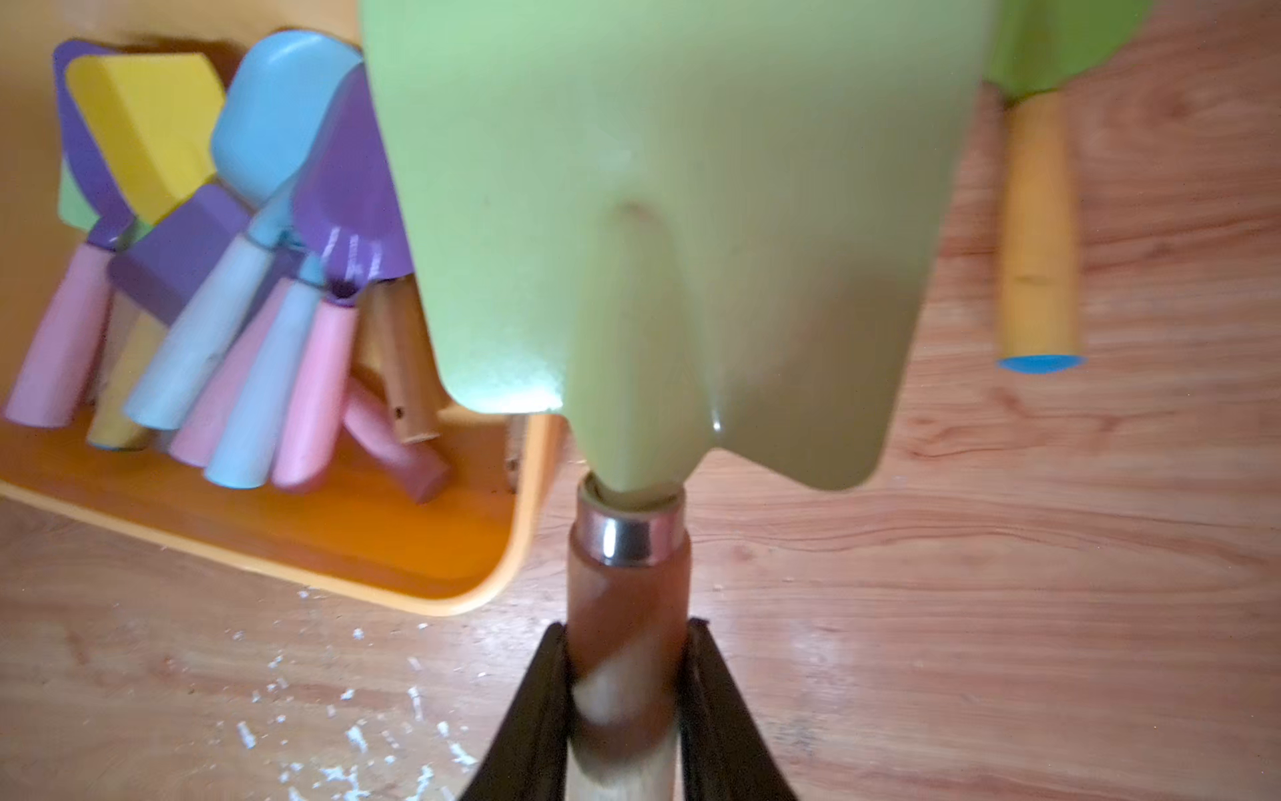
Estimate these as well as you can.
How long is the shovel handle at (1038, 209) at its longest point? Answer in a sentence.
I make the shovel handle at (1038, 209) about 105 mm.

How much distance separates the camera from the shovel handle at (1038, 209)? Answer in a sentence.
I'd say 173 mm.

